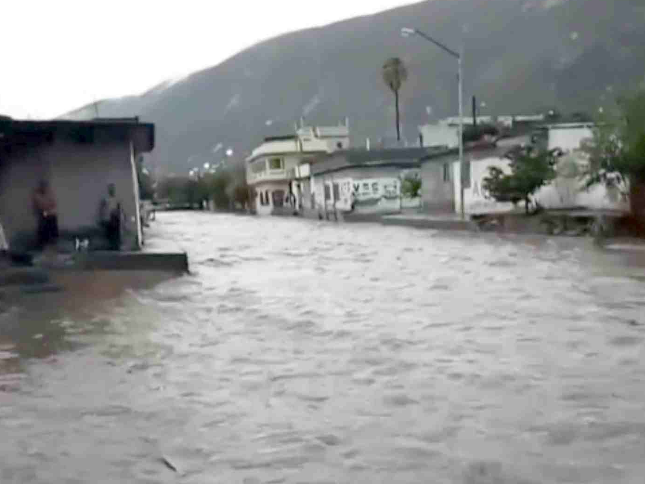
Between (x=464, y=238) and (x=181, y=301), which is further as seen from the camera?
(x=464, y=238)

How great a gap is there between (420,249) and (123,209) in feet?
31.2

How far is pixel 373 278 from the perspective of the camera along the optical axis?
1959cm

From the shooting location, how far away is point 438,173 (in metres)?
53.4

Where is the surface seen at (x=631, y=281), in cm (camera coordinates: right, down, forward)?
(547, 69, 1720)

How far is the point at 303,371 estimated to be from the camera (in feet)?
32.0

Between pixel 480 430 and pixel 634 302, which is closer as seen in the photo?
pixel 480 430

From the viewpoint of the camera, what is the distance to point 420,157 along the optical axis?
63172 mm

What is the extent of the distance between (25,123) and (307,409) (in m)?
13.8

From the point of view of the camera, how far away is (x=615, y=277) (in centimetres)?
1801

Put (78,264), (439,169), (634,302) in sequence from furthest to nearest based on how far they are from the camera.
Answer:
(439,169)
(78,264)
(634,302)

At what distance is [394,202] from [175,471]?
5811 centimetres

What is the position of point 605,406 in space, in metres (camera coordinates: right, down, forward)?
(2.31, 1.34, 7.95)

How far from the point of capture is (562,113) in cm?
7698

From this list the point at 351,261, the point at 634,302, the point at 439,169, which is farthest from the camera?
the point at 439,169

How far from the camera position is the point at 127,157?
22.4 meters

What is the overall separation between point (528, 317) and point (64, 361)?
243 inches

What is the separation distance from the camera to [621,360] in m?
9.90

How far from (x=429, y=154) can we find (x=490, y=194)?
48.3 ft

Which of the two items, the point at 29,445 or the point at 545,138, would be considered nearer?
the point at 29,445

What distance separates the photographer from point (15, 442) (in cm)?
734

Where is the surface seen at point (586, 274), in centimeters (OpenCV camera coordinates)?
(506, 63, 1865)

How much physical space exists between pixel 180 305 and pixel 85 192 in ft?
24.9
